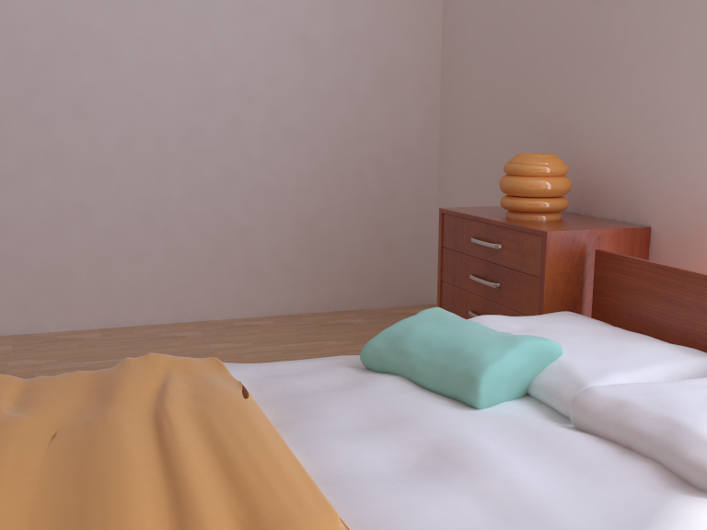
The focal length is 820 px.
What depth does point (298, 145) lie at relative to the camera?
4057 millimetres

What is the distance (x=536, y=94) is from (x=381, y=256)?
127 centimetres

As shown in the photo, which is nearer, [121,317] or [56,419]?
[56,419]

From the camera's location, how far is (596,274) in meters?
2.65

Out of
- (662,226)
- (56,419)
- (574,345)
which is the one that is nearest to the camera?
(56,419)

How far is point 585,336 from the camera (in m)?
2.23

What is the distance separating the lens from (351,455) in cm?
159

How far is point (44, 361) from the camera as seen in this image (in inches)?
132

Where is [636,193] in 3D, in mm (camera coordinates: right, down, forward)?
(984, -248, 2834)

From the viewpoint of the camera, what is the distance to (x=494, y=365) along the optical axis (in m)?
1.91

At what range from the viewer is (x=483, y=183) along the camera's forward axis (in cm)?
387

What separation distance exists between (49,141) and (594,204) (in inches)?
93.3

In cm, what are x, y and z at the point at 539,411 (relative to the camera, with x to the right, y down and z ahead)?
(44, 35, 191)

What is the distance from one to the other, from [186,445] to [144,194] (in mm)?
2471

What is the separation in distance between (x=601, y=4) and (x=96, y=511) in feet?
8.21

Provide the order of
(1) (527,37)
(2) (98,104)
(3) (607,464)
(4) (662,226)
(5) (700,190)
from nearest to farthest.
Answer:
(3) (607,464) < (5) (700,190) < (4) (662,226) < (1) (527,37) < (2) (98,104)

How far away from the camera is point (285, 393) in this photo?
2.01 m

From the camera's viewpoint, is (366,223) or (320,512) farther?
(366,223)

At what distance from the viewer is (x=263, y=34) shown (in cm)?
392

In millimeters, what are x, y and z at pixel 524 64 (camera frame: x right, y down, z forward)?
(726, -850, 3481)

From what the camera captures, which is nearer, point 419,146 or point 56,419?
point 56,419

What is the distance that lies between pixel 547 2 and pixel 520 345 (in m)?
1.85

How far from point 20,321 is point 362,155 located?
182 centimetres
